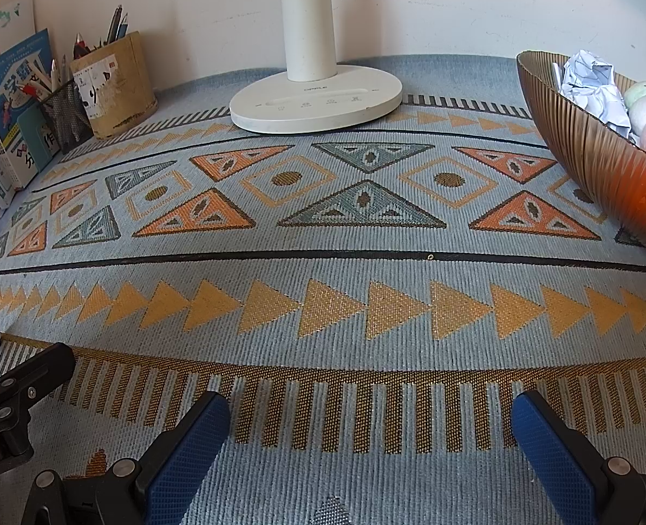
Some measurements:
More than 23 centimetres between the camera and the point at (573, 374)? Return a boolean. false
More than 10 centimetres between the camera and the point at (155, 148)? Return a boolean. true
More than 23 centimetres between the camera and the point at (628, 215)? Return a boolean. false
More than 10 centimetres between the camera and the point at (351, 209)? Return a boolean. true
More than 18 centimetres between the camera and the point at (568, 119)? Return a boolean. false
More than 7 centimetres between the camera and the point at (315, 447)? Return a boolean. true
